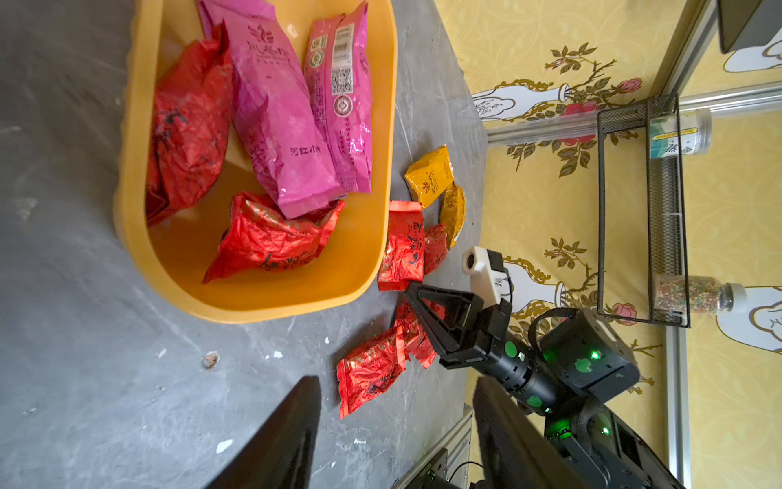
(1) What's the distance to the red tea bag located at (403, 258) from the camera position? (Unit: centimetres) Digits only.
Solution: 32.2
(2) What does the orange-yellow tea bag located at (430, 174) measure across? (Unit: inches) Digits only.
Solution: 2.3
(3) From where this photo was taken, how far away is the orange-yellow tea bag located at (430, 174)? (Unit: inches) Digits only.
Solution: 15.4
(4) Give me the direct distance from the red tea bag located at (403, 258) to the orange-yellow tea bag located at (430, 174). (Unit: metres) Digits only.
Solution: 0.136
